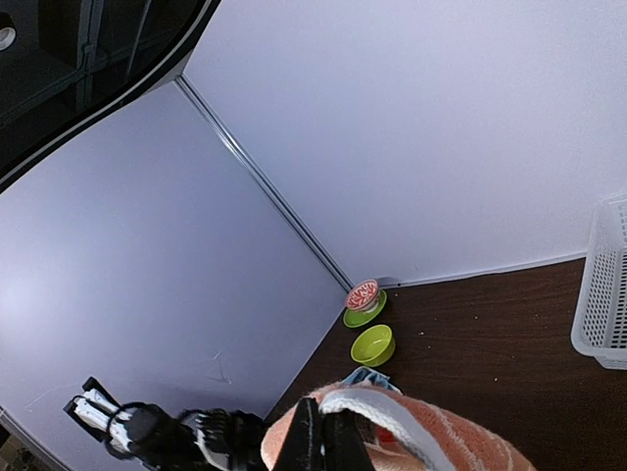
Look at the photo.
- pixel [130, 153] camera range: 32.0 inches
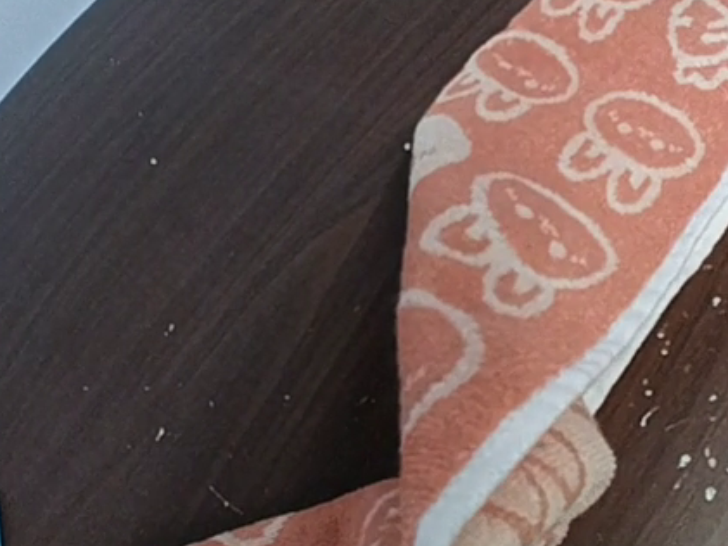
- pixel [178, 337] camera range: 9.6 inches
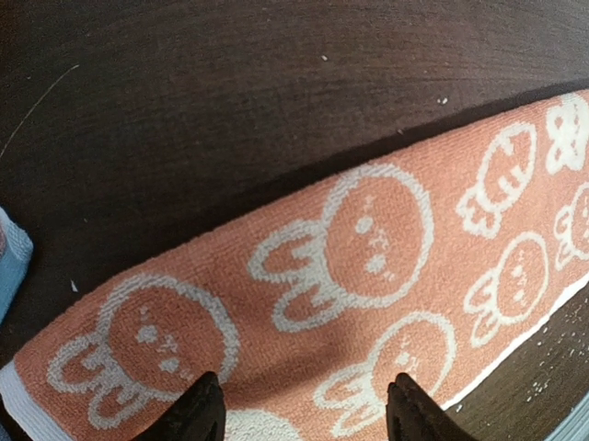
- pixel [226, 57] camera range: 3.6 inches
